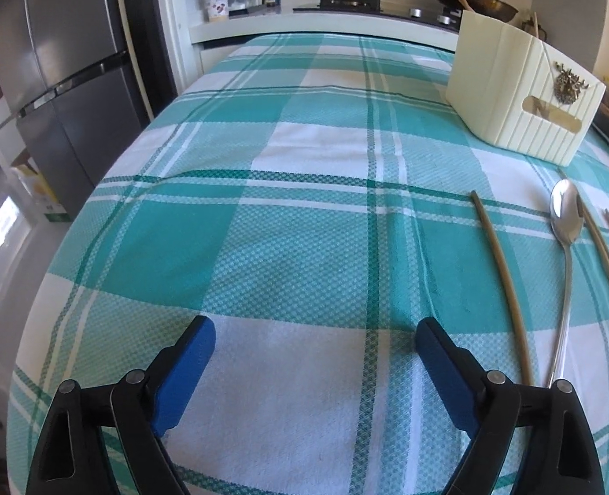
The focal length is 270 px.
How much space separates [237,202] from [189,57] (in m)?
0.628

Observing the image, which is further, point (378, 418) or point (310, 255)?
point (310, 255)

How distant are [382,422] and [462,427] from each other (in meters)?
0.038

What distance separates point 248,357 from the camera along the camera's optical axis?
109mm

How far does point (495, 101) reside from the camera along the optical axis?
0.177 meters

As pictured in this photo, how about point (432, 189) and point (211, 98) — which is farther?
point (211, 98)

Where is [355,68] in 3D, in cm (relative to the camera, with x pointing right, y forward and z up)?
(7.0, 32.3, 25.6)

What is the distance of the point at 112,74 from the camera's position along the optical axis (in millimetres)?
498

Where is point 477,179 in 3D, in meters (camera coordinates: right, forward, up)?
(0.133, 0.176, 0.053)

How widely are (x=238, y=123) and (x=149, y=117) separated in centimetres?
62.2

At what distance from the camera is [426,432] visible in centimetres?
8.5

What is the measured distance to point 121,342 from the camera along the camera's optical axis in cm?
10.9

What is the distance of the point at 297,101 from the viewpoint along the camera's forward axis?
0.810ft

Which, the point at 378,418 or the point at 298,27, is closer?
the point at 378,418

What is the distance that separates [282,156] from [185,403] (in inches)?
6.51

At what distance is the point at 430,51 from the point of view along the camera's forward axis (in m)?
0.433

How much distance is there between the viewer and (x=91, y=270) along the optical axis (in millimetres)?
134

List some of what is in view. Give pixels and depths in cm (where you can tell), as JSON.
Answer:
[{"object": "teal checked tablecloth", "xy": [316, 201], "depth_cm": 16.2}, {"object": "steel spoon", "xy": [565, 219]}, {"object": "cream ribbed utensil holder", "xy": [523, 101], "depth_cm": 16.1}, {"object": "grey fridge", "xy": [74, 87]}]
